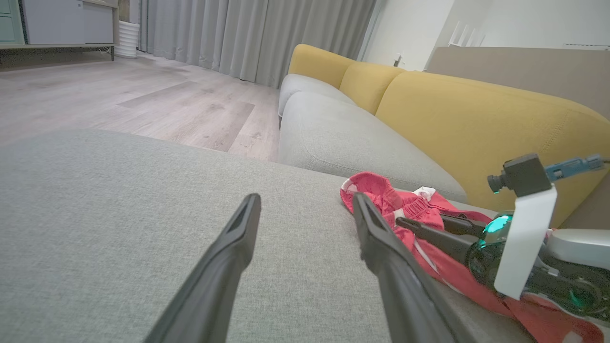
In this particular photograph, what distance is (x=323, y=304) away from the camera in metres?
0.186

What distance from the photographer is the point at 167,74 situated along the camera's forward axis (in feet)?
7.587

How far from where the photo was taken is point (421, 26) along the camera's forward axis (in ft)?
5.978

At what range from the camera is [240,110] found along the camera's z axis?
75.68 inches

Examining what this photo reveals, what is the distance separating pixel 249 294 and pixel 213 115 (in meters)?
1.690

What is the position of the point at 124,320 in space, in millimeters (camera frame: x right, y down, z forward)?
(-113, 86, 140)

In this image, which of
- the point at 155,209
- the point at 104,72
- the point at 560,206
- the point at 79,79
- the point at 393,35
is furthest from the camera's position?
the point at 393,35

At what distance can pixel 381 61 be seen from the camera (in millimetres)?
2463

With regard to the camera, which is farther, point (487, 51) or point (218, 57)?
point (218, 57)

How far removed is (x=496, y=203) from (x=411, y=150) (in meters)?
0.301

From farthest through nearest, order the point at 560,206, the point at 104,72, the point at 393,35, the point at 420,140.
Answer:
the point at 393,35, the point at 104,72, the point at 420,140, the point at 560,206

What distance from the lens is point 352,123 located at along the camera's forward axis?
2.991 feet

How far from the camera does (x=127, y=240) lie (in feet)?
0.617

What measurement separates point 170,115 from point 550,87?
6.172 feet

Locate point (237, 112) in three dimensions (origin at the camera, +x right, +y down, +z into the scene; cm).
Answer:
(-54.2, -55.7, 184.5)

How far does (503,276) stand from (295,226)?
0.193 metres

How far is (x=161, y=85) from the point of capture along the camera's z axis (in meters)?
1.933

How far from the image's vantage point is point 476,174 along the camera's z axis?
0.747m

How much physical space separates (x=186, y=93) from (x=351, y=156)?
5.965ft

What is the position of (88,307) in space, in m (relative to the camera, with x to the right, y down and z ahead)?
(-0.136, 0.079, 0.139)

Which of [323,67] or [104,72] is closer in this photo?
[104,72]

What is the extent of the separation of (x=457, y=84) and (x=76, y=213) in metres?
1.235
